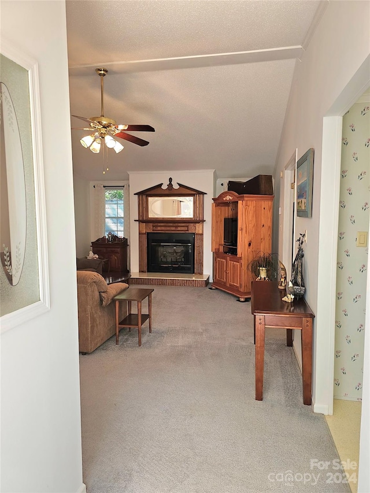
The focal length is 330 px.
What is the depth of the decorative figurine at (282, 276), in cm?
343.0
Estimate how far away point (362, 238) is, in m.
2.531
